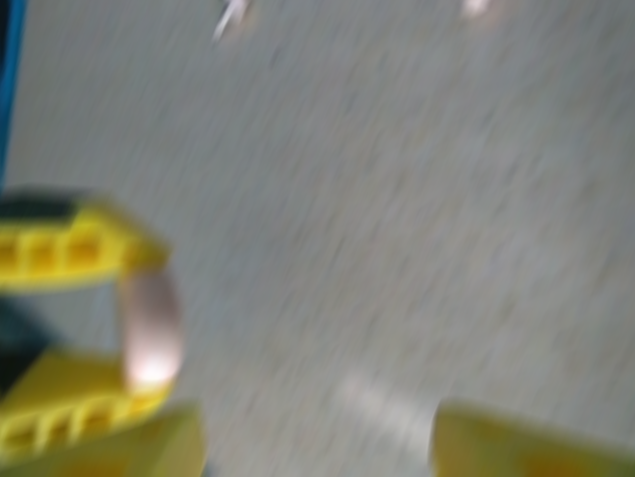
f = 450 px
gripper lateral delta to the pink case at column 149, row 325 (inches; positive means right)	-2
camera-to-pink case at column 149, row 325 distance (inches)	6
